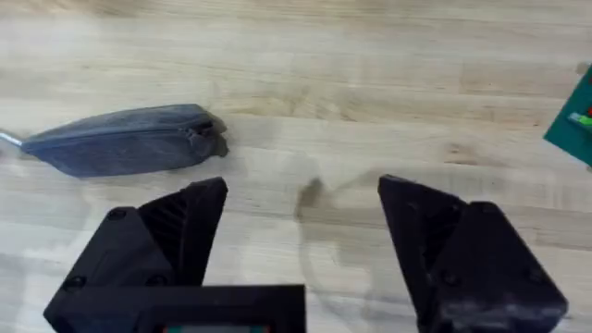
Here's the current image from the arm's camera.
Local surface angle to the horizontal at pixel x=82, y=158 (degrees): 63
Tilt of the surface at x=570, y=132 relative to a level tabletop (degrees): 3
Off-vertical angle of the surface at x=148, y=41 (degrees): 90
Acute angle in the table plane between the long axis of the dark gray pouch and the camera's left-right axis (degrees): 10
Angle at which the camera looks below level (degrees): 81
